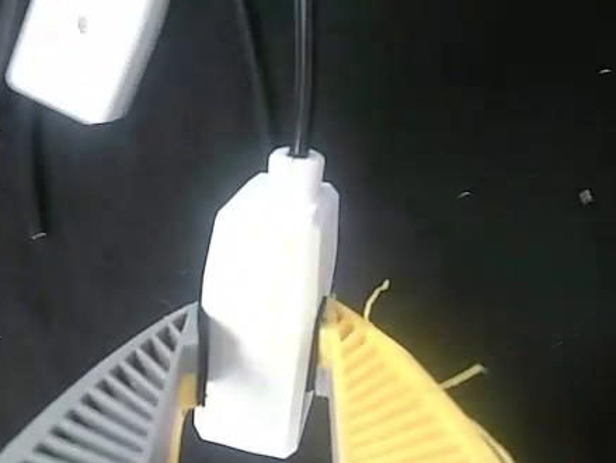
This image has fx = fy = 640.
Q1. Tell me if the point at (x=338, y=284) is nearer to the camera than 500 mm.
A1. yes

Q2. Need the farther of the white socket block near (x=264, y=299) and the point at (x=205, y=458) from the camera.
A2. I'd go with the point at (x=205, y=458).

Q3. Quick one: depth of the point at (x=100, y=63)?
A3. Somewhere near 182 mm.

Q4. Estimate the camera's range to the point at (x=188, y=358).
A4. The point at (x=188, y=358) sits about 112 mm away.

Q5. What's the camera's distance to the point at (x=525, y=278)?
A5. About 202 mm from the camera.

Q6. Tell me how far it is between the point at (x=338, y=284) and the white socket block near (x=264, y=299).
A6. Somewhere around 84 mm.

